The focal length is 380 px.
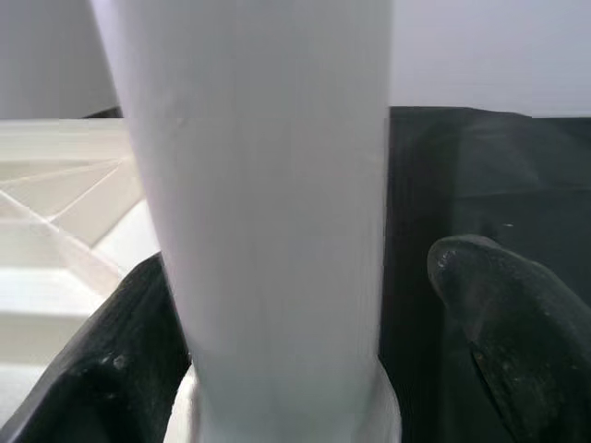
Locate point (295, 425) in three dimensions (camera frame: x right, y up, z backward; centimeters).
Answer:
(0.0, -4.0, -7.2)

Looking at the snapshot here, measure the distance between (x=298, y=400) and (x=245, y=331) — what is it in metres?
0.019

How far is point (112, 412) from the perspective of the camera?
5.9 centimetres

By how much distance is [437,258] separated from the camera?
0.095 m

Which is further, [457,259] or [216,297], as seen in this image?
[457,259]

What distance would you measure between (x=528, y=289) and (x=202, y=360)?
60 millimetres

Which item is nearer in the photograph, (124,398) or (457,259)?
(124,398)

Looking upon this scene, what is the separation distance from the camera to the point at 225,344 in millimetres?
64

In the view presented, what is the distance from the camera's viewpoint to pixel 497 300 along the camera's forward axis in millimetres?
72

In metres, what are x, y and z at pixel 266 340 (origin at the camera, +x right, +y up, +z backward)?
(-0.005, -0.020, -0.060)

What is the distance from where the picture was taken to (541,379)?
0.062 m

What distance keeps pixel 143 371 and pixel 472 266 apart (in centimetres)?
6.8

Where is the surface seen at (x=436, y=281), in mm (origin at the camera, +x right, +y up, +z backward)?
(38, -17, -99)

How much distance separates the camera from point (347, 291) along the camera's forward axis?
0.197ft

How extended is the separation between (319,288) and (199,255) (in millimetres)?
19

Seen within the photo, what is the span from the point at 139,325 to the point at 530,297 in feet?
0.223

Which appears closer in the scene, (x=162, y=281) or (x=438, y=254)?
(x=162, y=281)

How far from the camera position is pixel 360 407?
0.272ft

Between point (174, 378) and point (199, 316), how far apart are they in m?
0.016

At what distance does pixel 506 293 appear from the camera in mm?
70

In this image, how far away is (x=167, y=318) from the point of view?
0.221ft
